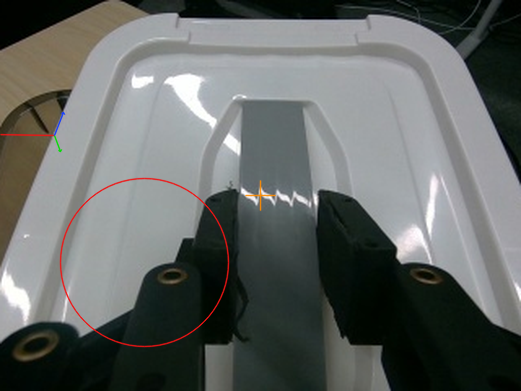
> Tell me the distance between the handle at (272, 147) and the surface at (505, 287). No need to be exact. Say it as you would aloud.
Eight centimetres.
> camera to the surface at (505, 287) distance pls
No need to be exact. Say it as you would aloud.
Nine centimetres.
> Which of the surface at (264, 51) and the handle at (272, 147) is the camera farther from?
The surface at (264, 51).
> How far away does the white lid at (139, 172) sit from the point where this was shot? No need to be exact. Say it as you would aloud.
Thirteen centimetres.
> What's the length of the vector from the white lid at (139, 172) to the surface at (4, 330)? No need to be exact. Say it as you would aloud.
Six centimetres.
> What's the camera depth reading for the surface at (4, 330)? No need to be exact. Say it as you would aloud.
Eight centimetres.
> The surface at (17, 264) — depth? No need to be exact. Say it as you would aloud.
Nine centimetres.
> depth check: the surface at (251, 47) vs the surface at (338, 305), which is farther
The surface at (251, 47).
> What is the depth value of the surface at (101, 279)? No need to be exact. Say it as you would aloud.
Ten centimetres.
